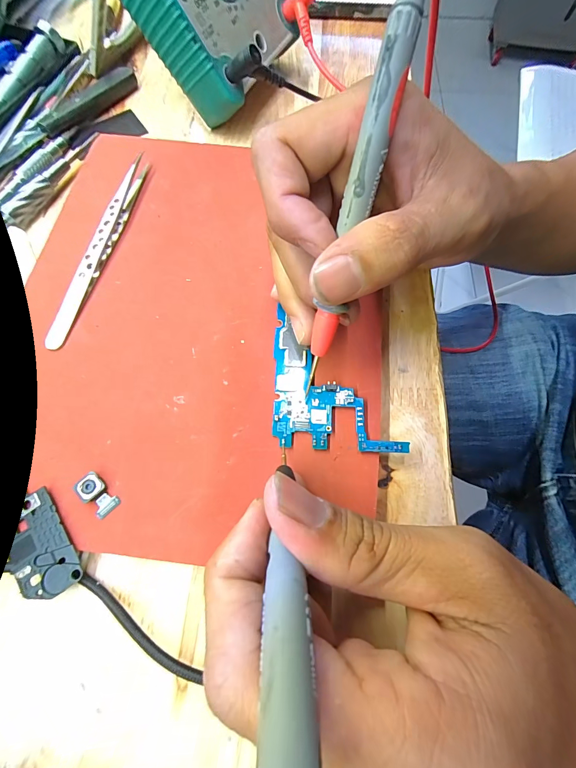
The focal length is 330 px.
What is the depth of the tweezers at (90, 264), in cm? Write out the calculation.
Opposite edges: (141, 156), (47, 349)
True size across the line of sight: about 12.0 cm
Size in the image = sqrt((141 - 47)^2 + (349 - 156)^2) = 215 px
Distance = focal length * true size / size in the image = 330 * 12.0 / 215 = 18.4 cm
